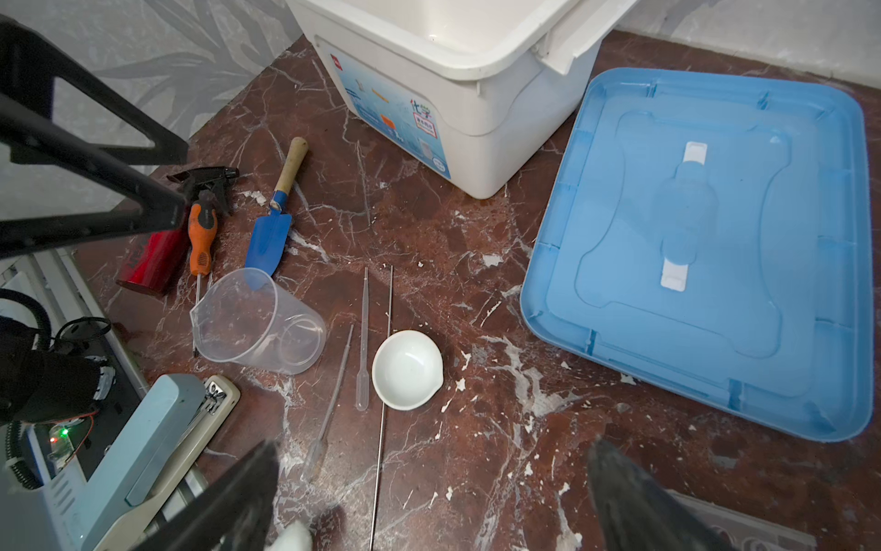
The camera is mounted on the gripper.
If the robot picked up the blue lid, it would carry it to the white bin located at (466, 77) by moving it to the left in the frame.
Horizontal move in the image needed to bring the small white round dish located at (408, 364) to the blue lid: right.
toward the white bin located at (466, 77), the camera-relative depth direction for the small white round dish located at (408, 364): closer
